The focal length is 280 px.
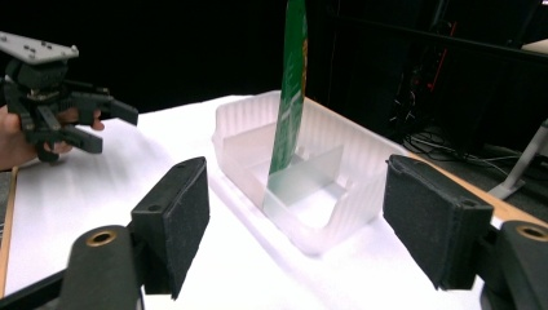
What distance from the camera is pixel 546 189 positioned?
61.06 inches

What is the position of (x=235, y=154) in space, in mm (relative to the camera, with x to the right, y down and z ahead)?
(-53, -1, 395)

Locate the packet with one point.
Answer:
[294, 83]

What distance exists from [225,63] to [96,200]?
3.959 feet

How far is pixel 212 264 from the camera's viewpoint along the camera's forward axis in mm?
290

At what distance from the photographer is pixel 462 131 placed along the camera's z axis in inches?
67.45

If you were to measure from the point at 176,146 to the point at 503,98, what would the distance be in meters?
1.869

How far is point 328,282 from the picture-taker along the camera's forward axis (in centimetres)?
27.8

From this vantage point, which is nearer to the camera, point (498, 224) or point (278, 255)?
point (278, 255)

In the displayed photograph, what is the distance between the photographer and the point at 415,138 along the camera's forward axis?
1.941 metres

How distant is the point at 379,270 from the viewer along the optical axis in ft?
0.953

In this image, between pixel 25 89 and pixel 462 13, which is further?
pixel 462 13

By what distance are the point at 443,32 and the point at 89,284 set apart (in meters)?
2.234

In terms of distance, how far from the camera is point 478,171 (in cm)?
167.4

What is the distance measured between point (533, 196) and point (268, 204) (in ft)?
5.997

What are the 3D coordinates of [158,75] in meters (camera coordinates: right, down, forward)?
(-0.531, -0.365, 1.291)

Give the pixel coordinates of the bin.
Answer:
[336, 213]

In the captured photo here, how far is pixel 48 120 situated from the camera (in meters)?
0.311

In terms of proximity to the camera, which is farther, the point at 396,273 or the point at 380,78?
the point at 380,78
